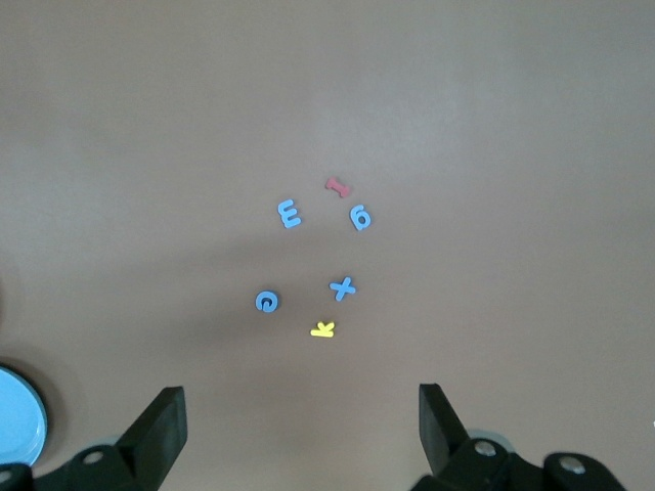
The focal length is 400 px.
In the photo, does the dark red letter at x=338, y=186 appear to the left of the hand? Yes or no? No.
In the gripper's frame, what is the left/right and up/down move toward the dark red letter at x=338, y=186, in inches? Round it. 1 inch to the right, 4 inches up.
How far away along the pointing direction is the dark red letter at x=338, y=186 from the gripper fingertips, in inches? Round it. 16 inches.
